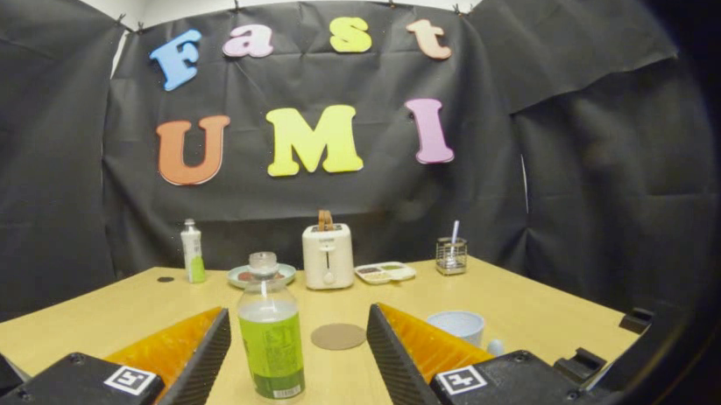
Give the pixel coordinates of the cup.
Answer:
[457, 326]

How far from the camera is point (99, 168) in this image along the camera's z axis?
754 mm

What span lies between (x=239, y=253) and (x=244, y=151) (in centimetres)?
42.4

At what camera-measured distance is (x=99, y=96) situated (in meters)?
0.721

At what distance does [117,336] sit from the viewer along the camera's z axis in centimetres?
29.0

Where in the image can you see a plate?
(286, 275)

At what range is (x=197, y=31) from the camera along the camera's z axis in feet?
3.054

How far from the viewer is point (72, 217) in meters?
0.596

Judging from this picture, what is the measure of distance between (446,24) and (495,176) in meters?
0.901

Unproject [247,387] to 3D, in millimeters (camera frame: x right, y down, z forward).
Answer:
(-122, 270, 258)

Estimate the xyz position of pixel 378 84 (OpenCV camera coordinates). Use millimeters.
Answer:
(96, -537, 1042)

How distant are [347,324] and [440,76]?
1.111 metres

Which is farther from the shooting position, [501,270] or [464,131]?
[464,131]

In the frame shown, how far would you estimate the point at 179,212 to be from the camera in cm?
87.5

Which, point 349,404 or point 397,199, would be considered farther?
point 397,199

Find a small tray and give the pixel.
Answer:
(385, 272)

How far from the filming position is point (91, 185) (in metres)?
0.708

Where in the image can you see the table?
(77, 320)

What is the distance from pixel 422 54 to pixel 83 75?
4.891 feet

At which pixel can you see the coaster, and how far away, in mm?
[338, 336], 419 mm

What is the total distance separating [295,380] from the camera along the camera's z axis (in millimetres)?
233

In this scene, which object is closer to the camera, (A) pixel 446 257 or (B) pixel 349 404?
(B) pixel 349 404

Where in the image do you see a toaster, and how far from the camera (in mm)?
(328, 255), 684 mm
